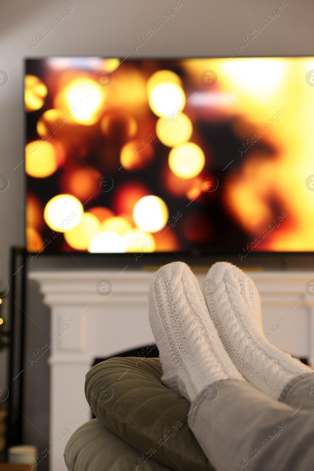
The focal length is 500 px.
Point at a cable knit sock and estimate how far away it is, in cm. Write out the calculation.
Pixel: (185, 332)
Edges: (164, 265), (202, 388)
Span in the image = √((202 - 164)² + (388 - 265)²) = 129 px
Physical span ≈ 23.0 cm
Distance from the camera = focal length × physical span / span in the image = 500 × 23.0 / 129 = 89.1 cm
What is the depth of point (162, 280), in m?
0.982
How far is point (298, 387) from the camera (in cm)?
75.9
